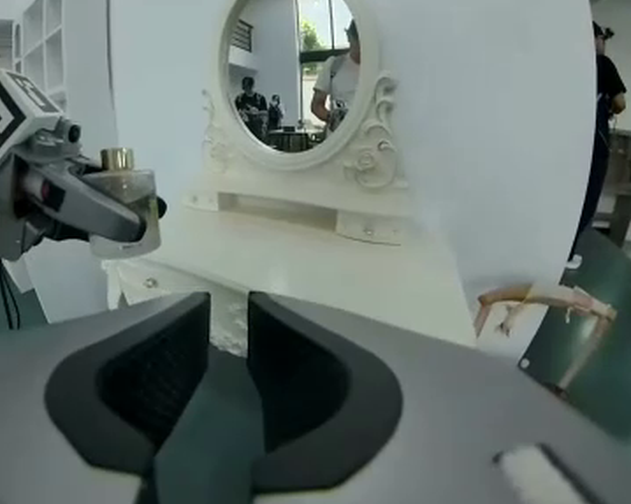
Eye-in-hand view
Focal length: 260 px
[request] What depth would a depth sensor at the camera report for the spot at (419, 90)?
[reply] approx. 0.663 meters
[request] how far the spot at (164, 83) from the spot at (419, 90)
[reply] approx. 0.985 meters
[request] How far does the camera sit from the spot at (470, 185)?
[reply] approx. 0.761 meters
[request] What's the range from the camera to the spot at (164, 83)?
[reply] approx. 0.833 meters
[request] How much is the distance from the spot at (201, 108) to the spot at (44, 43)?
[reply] approx. 1.118 meters
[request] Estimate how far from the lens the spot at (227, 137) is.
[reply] approx. 0.846 meters
